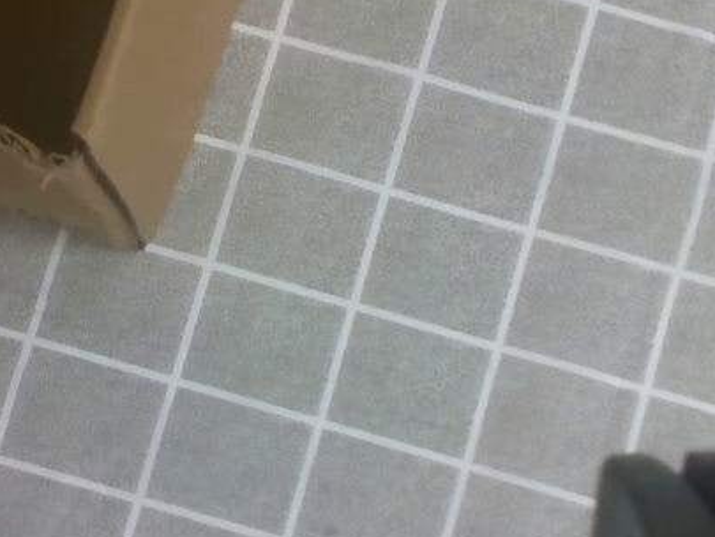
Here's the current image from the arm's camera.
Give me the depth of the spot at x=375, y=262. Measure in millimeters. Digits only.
344
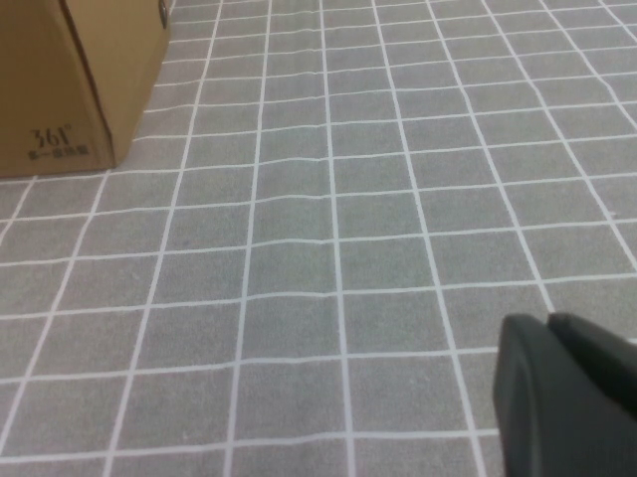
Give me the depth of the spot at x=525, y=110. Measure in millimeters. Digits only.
402
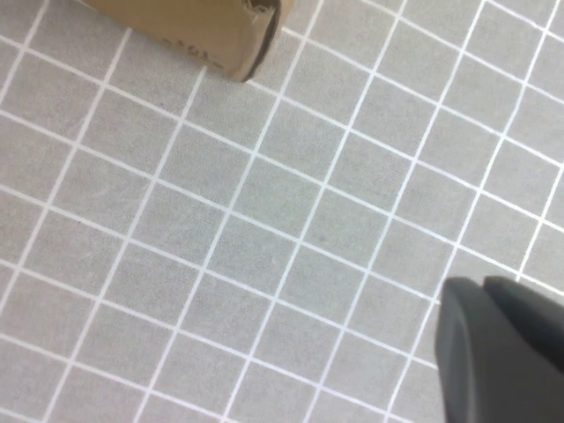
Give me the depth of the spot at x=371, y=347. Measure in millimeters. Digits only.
337
